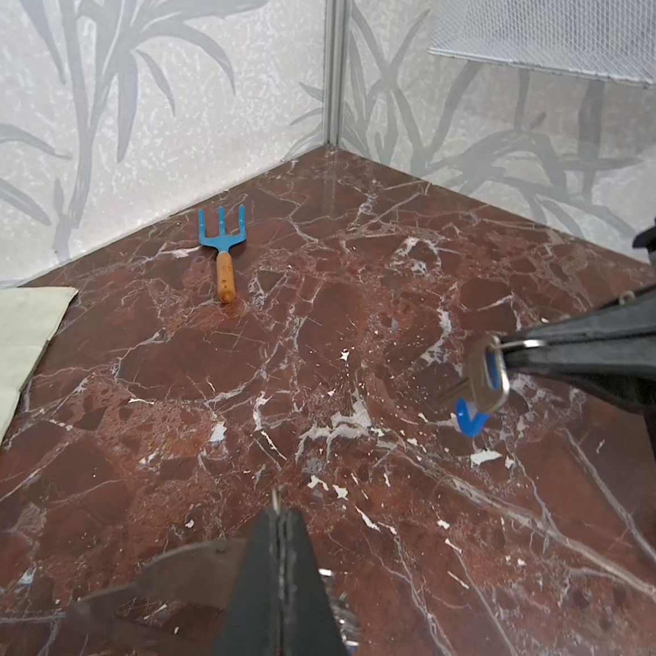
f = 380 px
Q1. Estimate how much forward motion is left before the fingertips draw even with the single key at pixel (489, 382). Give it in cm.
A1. Around 4.8 centimetres forward.

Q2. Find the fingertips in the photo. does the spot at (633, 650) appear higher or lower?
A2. In the photo, the spot at (633, 650) appears lower than the fingertips.

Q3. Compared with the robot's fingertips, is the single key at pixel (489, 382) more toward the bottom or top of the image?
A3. The single key at pixel (489, 382) is closer to the top edge than the robot's fingertips.

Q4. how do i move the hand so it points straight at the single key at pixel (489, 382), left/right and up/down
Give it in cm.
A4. Correction is 7.4 centimetres to the right and 0.7 centimetres up.

